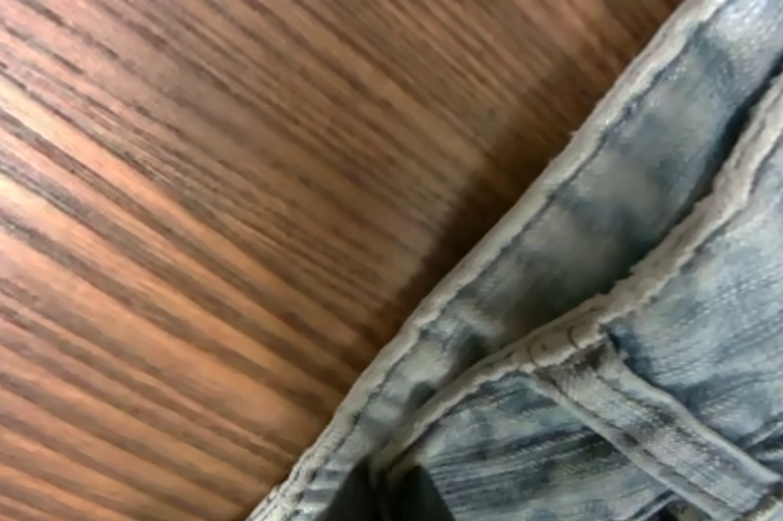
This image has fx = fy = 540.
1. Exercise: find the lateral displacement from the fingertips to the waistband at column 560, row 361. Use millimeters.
25 mm right.
